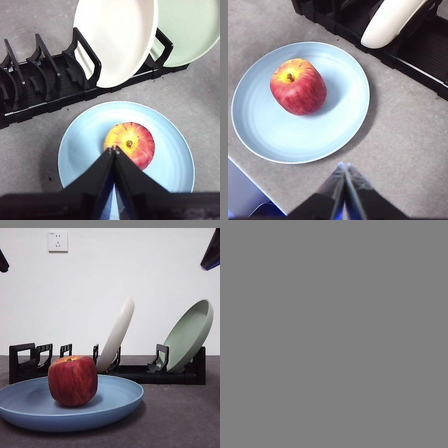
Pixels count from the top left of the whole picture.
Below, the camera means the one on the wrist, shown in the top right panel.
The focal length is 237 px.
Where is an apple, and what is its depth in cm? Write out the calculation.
Position in the image: (298, 87)
Edges: (280, 65), (317, 109)
Apparent size = √((317 − 280)² + (109 − 65)²) = 57 px
Actual size ≈ 7.6 cm
Depth = focal length × actual size / apparent size = 237 × 7.6 / 57 = 31.6 cm
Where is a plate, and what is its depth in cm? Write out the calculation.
Position in the image: (296, 138)
Edges: (236, 131), (365, 74)
Apparent size = √((365 − 236)² + (131 − 74)²) = 141 px
Actual size ≈ 20.0 cm
Depth = focal length × actual size / apparent size = 237 × 20.0 / 141 = 33.6 cm
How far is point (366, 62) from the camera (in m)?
0.39
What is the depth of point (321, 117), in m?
0.35
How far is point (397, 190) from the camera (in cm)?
30.0
